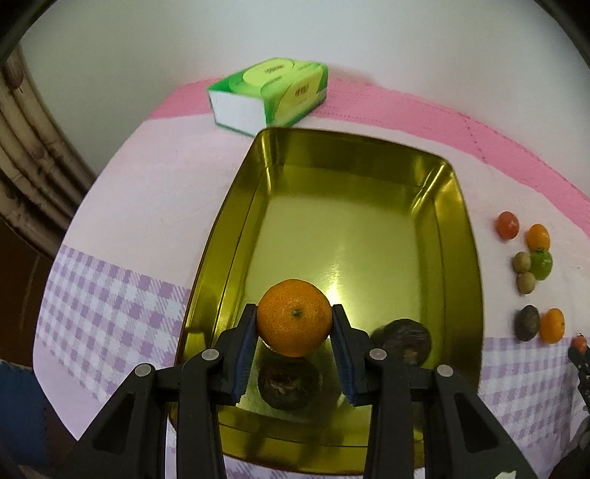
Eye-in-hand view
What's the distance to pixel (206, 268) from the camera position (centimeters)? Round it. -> 13
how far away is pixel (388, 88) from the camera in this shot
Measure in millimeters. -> 330
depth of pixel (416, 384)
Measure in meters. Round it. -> 0.06
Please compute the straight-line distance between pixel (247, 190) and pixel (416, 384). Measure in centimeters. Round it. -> 17
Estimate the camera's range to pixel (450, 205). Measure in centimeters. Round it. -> 17
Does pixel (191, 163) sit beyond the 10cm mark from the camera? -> yep
